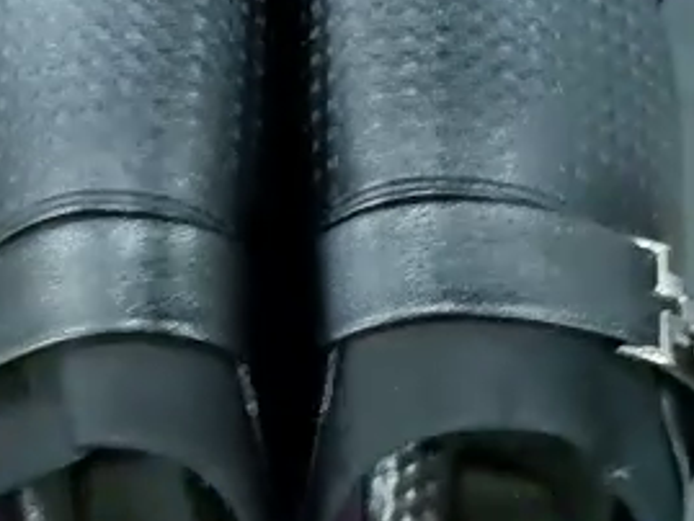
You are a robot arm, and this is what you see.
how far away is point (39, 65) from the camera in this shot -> 0.161 m
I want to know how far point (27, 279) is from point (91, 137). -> 0.027 m
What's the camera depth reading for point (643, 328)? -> 0.149 m
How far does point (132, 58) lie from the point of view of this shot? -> 0.161 m
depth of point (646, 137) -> 0.167 m
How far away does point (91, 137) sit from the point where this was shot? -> 0.156 m
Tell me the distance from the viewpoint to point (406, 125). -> 0.158 m
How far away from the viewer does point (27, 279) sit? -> 0.146 m
